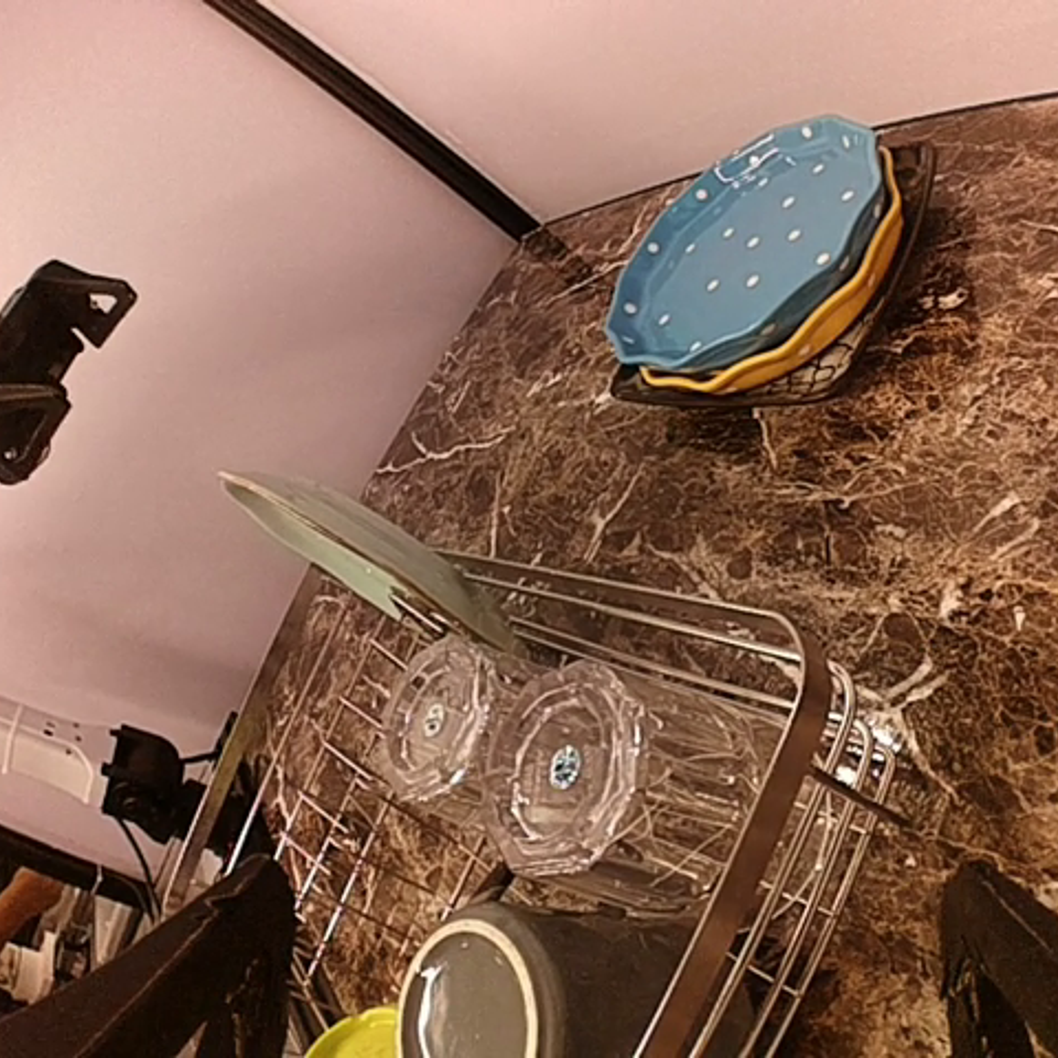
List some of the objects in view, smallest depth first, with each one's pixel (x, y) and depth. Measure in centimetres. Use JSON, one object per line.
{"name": "clear drinking glass", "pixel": [629, 792], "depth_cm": 19.2}
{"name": "clear drinking glass", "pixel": [437, 717], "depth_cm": 27.0}
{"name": "yellow plate", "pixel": [838, 311], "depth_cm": 34.4}
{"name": "blue polka dot plate", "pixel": [768, 232], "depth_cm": 40.4}
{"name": "metal dish rack", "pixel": [371, 876], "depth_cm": 45.6}

